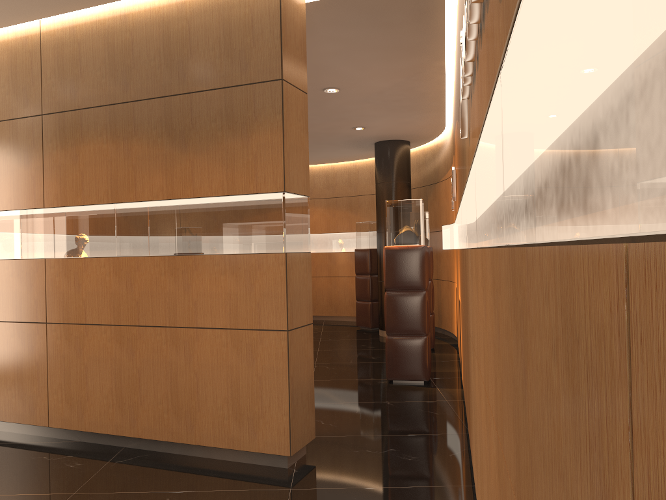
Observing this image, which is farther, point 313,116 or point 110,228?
point 313,116

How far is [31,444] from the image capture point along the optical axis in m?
4.51

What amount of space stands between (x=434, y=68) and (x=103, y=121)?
10.9 feet

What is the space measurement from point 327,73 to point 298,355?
331cm

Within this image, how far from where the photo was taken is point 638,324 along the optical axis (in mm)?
389

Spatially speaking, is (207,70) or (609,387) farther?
(207,70)

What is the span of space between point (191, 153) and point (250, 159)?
48 cm

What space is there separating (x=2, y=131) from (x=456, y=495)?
14.6 ft

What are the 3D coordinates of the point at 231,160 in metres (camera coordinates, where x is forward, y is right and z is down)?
(3.97, -0.70, -0.61)

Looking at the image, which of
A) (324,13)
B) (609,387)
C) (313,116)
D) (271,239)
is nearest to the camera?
(609,387)

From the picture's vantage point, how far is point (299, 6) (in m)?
4.09

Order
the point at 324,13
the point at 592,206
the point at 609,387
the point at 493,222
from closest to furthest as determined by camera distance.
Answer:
the point at 609,387 < the point at 592,206 < the point at 493,222 < the point at 324,13

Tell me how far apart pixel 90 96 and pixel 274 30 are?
1.61m

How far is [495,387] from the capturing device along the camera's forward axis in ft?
5.36

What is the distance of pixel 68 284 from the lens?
14.8ft

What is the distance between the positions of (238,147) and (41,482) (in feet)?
8.32

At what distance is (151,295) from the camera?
13.9 ft

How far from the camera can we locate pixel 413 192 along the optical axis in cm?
1073

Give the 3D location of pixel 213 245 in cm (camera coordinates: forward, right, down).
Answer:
(403, -84, -3)

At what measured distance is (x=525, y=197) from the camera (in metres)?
0.96

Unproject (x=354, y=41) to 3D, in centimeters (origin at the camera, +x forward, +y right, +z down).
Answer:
(513, 19, -185)

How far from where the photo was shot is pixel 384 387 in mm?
6114

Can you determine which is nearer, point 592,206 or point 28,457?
point 592,206
